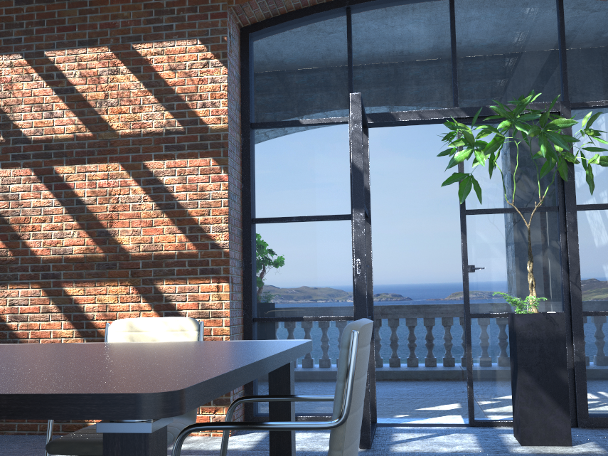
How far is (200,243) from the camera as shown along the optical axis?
4.92 metres

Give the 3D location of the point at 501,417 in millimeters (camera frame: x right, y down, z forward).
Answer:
(1548, 1487, 4847)

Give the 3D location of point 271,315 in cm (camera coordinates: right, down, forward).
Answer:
(-27, 73, 524)

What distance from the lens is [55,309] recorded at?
16.6 ft

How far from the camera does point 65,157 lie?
204 inches

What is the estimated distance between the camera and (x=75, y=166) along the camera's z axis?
5.17 m

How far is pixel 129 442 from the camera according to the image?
1.29 meters

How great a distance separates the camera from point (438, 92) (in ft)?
17.2

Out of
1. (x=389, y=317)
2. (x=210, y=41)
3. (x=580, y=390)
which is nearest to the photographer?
(x=580, y=390)

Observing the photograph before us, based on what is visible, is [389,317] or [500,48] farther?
[389,317]

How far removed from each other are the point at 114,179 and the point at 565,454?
384 centimetres

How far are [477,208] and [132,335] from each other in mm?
2947

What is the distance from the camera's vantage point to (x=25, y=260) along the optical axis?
5.15m

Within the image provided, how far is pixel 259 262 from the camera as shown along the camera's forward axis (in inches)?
209

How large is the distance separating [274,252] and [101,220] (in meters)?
1.42

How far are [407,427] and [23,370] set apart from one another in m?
3.71

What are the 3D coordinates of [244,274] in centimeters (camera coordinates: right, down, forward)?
(-50, 38, 524)

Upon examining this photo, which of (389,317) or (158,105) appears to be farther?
(389,317)

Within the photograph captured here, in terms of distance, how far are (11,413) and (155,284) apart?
3739 mm

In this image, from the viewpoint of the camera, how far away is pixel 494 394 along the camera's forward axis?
488 centimetres

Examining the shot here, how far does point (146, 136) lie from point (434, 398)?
3776mm

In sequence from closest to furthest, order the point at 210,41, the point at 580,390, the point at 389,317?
the point at 580,390, the point at 210,41, the point at 389,317

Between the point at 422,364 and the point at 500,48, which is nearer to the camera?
the point at 500,48
